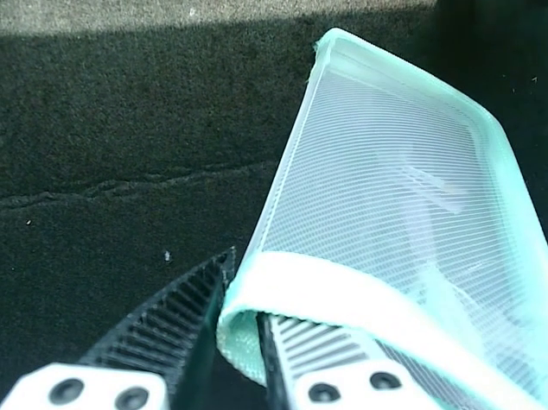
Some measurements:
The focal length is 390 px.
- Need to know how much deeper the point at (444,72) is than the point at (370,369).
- Approx. 16.8 cm.
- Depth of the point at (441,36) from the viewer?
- Approx. 24.1 cm.
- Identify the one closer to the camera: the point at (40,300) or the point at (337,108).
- The point at (337,108).
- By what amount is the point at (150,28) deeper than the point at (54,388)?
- Approx. 16.1 cm.
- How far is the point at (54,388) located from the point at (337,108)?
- Approx. 17.5 cm.
